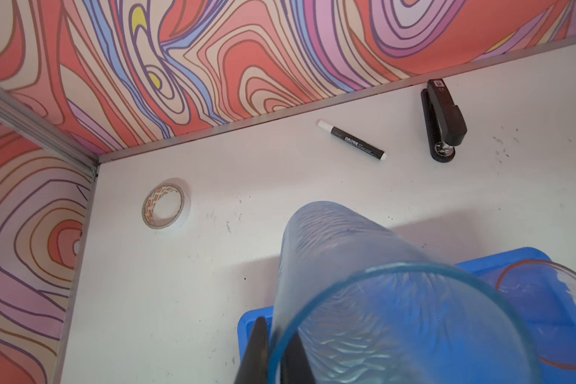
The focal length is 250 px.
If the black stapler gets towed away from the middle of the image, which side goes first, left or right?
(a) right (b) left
a
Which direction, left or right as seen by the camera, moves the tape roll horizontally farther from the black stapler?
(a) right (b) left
b
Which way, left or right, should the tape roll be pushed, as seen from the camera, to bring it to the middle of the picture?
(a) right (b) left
a
